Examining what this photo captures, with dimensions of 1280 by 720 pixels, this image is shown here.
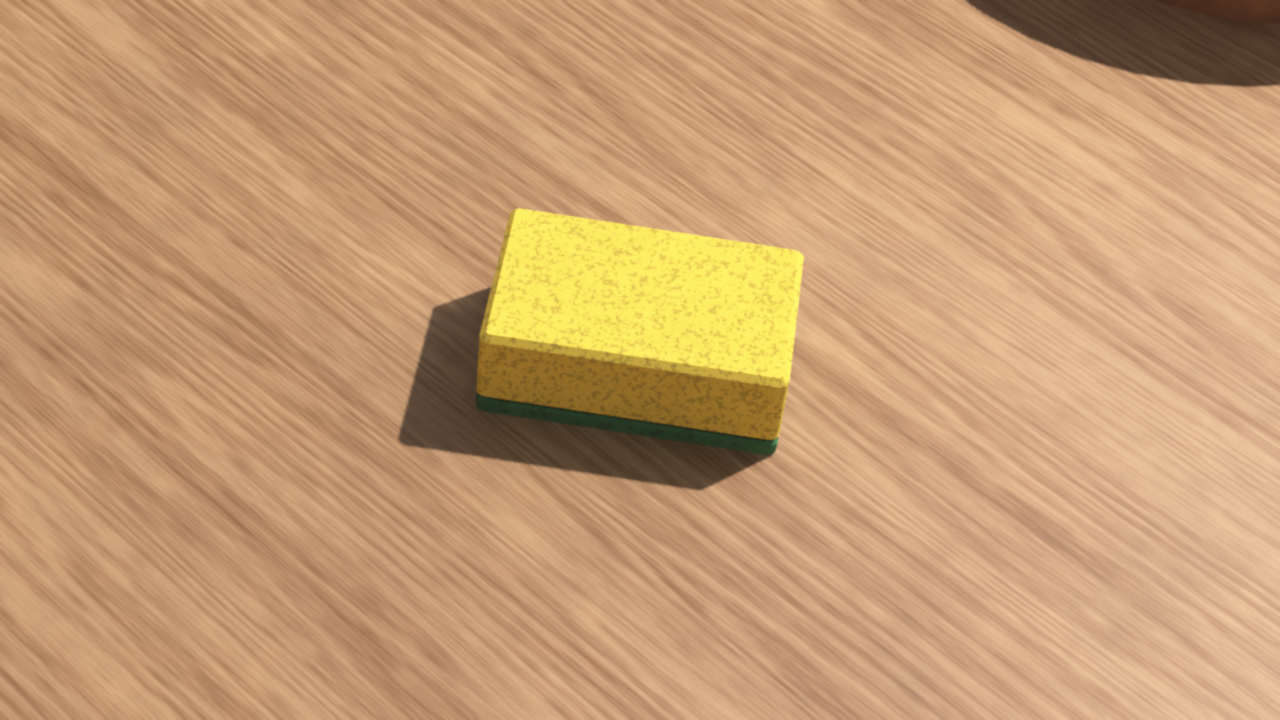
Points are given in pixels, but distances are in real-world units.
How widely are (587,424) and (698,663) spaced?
0.10 metres

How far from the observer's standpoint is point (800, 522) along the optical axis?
0.74 m

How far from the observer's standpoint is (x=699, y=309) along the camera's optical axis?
756mm

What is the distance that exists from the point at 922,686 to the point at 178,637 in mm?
214

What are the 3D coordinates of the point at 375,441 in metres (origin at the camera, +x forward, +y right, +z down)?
(0.750, -0.082, 0.025)

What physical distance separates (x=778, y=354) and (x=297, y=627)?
0.551 feet

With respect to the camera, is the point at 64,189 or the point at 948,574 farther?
the point at 64,189

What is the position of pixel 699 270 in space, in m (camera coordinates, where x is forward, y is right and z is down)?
(0.768, 0.019, -0.028)

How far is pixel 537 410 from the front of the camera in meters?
0.76

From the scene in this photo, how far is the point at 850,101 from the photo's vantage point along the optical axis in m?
0.89

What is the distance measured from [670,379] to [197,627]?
160 millimetres

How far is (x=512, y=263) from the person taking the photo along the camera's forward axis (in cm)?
76.3

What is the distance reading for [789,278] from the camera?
0.77 m

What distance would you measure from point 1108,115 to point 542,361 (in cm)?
26.9

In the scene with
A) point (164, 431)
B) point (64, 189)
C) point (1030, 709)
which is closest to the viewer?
point (1030, 709)

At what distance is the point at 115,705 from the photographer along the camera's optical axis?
0.67m

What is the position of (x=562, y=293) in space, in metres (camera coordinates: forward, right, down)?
(0.755, -0.024, -0.021)

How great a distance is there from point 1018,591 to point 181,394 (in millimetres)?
265

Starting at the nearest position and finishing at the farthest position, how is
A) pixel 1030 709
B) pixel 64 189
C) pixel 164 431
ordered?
pixel 1030 709 → pixel 164 431 → pixel 64 189

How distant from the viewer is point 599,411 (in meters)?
0.76

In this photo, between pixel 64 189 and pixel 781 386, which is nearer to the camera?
pixel 781 386

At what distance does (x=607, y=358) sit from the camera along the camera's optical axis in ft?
2.42
